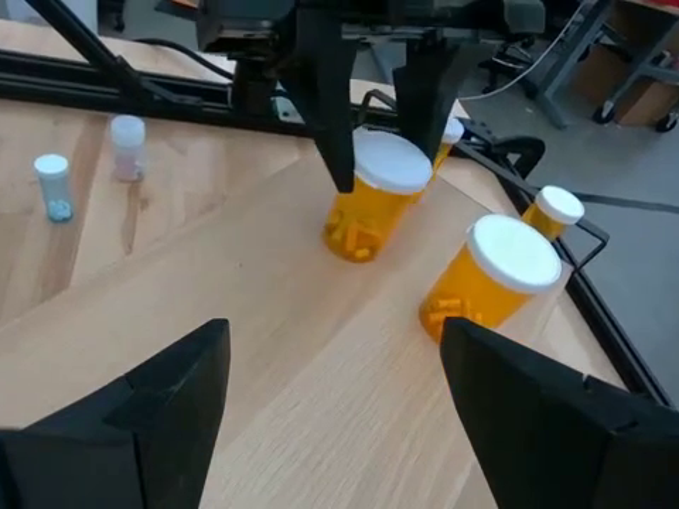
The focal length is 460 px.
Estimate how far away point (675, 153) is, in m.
3.024
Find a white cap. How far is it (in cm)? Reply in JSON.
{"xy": [512, 252], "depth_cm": 21.3}
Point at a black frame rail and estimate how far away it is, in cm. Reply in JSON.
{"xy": [98, 85], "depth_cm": 55.4}
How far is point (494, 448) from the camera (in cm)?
8.3
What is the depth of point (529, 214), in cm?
27.4
